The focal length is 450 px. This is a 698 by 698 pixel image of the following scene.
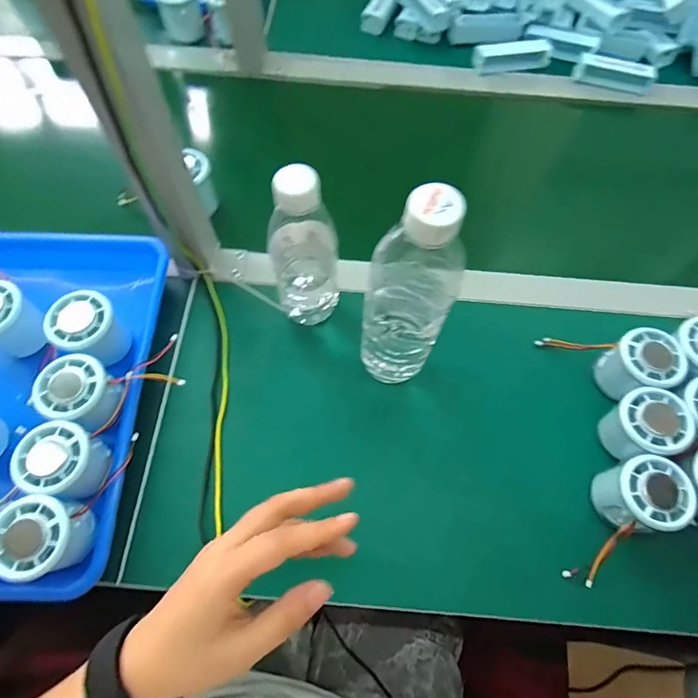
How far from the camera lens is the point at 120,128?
322 mm

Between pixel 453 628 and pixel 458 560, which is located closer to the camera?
pixel 458 560

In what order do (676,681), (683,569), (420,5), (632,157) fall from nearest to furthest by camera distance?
(683,569)
(676,681)
(420,5)
(632,157)

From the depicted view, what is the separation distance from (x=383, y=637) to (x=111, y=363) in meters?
0.424

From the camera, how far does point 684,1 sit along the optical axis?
0.627 meters

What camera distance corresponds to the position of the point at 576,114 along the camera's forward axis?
893 millimetres

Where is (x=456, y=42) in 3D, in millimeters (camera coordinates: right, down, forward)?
(156, -447, 662)

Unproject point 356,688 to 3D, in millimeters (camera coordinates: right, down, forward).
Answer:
(8, 371, 497)

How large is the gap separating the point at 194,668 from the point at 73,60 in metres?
0.361

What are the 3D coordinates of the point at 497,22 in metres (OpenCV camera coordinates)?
(0.218, -0.479, 0.666)

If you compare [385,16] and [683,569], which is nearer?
[683,569]

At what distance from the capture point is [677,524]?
13.92 inches

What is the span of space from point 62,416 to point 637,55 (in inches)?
33.54

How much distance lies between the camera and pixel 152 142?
1.113 feet

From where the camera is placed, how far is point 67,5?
0.807ft

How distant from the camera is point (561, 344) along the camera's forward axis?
46.1 cm

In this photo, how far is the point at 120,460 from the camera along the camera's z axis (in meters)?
0.382

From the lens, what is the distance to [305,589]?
0.867ft

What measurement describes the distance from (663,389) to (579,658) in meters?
0.311

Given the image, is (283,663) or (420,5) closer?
(283,663)

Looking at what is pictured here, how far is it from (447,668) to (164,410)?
435 mm

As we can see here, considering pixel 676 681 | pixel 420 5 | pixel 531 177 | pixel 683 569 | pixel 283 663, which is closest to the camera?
pixel 683 569

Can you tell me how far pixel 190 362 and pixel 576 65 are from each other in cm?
66.0
